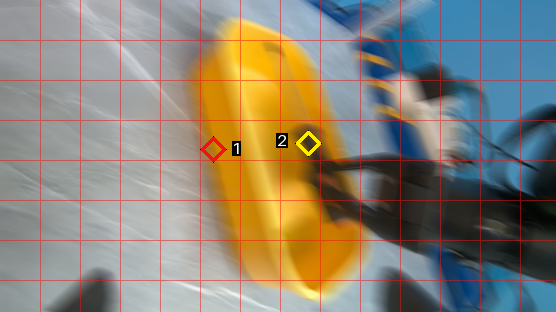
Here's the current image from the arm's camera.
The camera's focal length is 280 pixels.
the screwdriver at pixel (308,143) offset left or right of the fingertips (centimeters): 6.3 right
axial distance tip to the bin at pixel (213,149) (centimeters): 16.1
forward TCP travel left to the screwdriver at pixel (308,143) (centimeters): 18.6
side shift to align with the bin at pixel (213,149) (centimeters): 3.1 left
